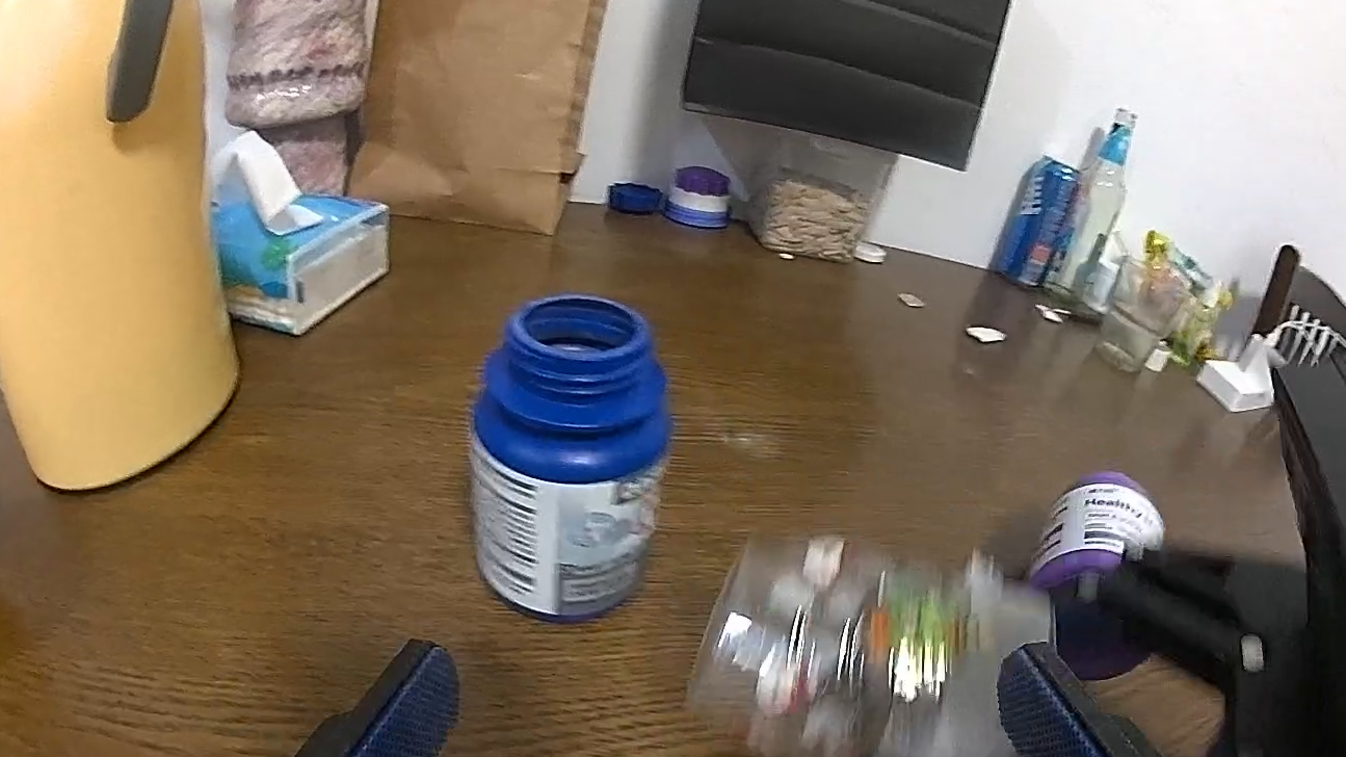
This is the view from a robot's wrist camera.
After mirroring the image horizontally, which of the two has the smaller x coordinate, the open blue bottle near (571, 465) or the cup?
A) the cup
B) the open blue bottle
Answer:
A
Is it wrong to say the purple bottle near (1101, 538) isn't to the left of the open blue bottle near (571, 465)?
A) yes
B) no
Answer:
B
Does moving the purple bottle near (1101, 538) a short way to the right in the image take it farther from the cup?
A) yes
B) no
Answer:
A
